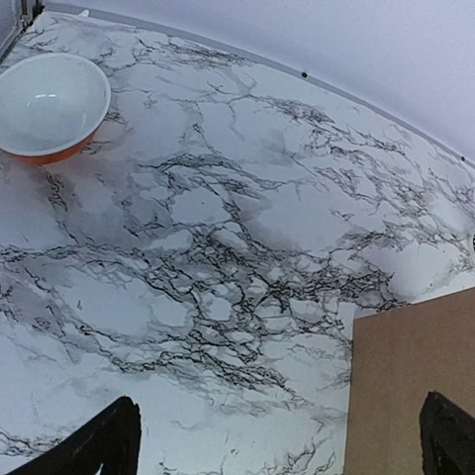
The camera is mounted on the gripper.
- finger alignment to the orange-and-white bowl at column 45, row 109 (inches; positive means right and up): -8.7, 3.9
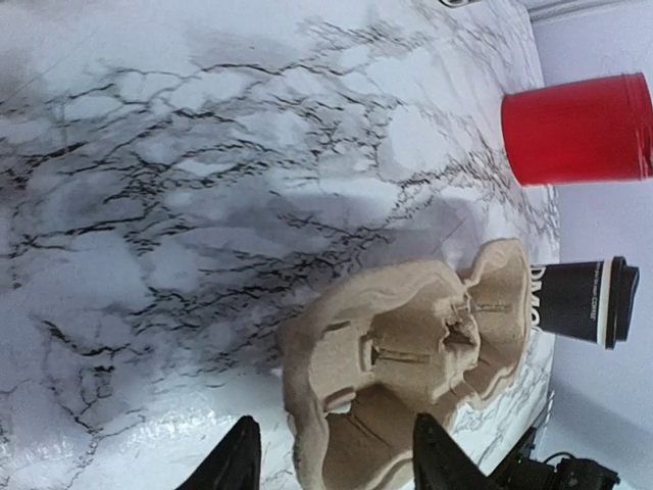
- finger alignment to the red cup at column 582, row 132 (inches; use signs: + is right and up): 8.7, 3.3
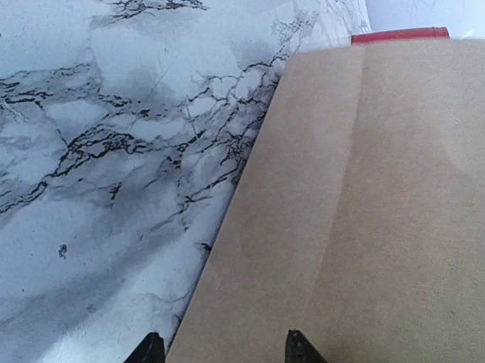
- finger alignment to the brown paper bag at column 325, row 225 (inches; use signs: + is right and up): 1.7, 1.1
